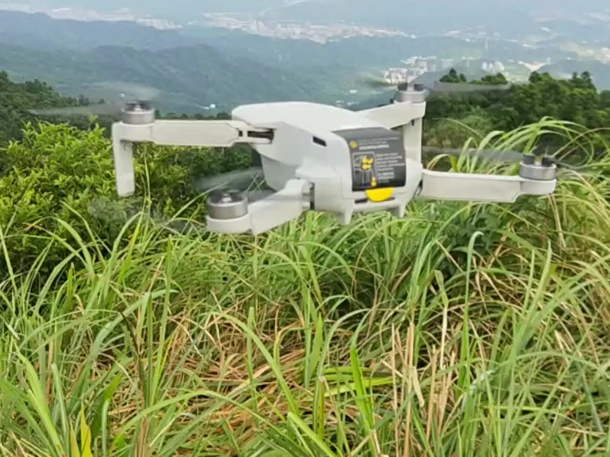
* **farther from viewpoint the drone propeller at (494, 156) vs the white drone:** The drone propeller
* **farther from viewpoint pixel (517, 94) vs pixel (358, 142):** Pixel (517, 94)
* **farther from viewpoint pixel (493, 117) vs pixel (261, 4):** Pixel (261, 4)
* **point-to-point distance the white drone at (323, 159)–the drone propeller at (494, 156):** 221 millimetres
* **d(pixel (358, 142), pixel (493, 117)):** 309 millimetres
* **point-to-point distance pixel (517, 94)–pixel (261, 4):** 277 millimetres
